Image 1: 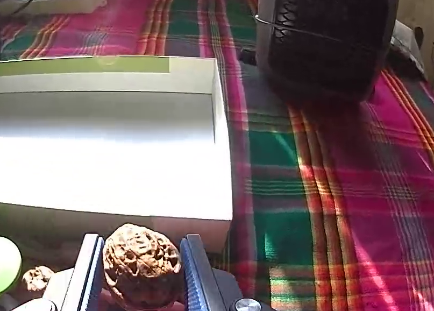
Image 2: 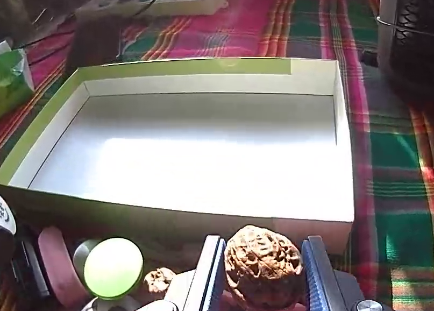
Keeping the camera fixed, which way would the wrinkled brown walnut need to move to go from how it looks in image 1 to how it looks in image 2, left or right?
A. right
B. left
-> A
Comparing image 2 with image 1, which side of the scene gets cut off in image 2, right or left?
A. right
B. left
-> A
